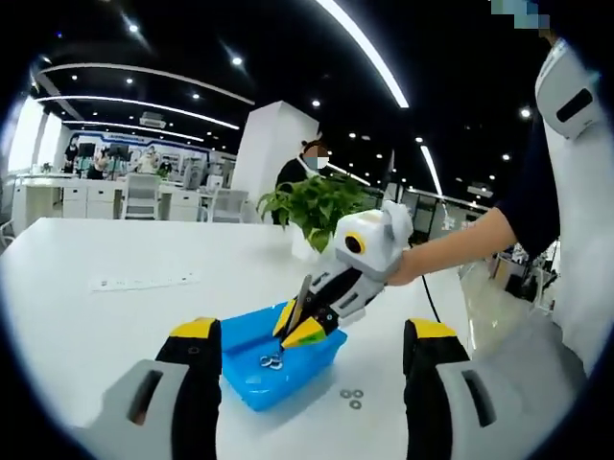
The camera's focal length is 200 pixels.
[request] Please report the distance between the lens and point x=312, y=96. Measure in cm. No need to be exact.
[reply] about 299 cm
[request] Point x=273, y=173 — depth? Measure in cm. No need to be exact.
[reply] about 332 cm
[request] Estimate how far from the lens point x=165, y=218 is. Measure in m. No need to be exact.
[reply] about 2.15 m
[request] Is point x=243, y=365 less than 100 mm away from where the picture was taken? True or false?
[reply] false
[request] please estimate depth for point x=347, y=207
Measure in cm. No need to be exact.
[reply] about 65 cm
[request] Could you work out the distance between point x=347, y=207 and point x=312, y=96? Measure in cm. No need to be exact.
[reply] about 327 cm
